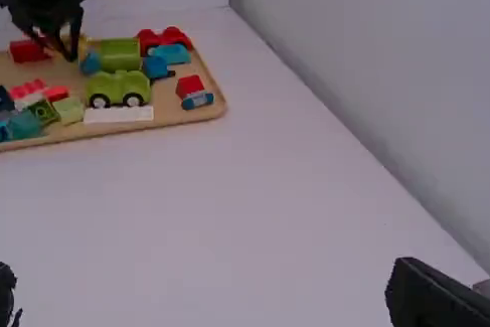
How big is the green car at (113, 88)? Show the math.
True span ~ 9.1 cm
Edges: (86, 90), (150, 87)
Apparent span = sqrt((150 - 86)**2 + (90 - 87)**2) = 64 px
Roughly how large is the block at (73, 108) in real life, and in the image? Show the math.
True span ~ 3.5 cm
Edges: (59, 113), (84, 106)
Apparent span = sqrt((84 - 59)**2 + (113 - 106)**2) = 26 px
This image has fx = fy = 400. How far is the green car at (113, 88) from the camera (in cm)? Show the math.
Distance = focal length * true span / apparent span = 400 * 9.1 / 64 = 56.9 cm
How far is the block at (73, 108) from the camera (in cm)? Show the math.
Distance = focal length * true span / apparent span = 400 * 3.5 / 26 = 53.8 cm
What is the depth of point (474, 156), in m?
0.408
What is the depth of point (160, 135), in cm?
53.6
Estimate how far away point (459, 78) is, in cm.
41.1
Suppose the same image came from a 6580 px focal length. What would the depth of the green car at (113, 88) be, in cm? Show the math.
Distance = focal length * true span / apparent span = 6580 * 9.1 / 64 = 935.6 cm
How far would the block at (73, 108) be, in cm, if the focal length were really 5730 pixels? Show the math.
Distance = focal length * true span / apparent span = 5730 * 3.5 / 26 = 771.3 cm
